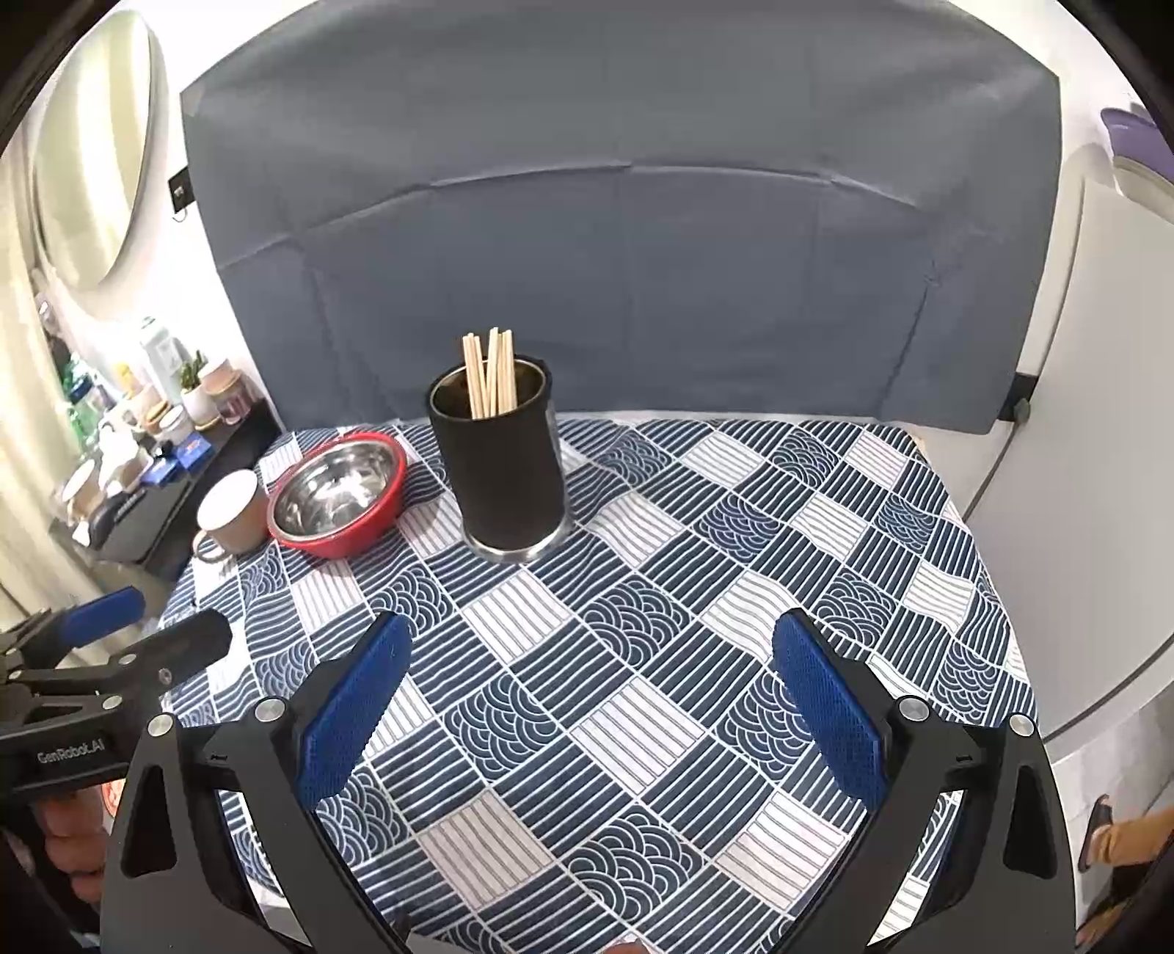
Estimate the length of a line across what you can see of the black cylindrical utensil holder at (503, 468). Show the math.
True size ≈ 9.6 cm
Edges: (447, 472), (557, 452)
Apparent size = √((557 − 447)² + (472 − 452)²) = 112 px
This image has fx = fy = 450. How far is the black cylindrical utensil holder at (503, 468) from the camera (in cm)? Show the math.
Distance = focal length × true size / apparent size = 450 × 9.6 / 112 = 38.6 cm
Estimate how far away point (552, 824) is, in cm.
25.3
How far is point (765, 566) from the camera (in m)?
0.400
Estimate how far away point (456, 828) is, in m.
0.249
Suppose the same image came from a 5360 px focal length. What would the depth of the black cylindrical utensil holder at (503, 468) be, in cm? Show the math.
Distance = focal length × true size / apparent size = 5360 × 9.6 / 112 = 459.4 cm
